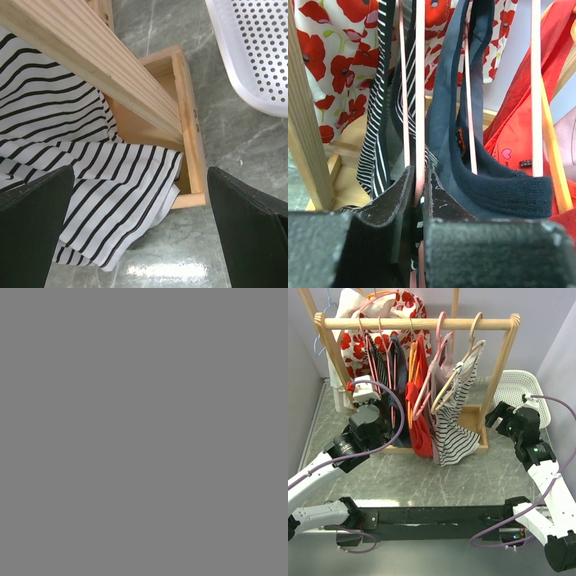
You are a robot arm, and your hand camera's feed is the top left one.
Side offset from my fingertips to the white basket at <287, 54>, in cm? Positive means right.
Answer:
+20.3
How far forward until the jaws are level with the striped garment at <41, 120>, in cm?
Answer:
13.9
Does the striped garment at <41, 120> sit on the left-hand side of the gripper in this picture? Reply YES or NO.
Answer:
YES
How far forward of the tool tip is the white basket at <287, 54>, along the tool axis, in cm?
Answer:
23.3
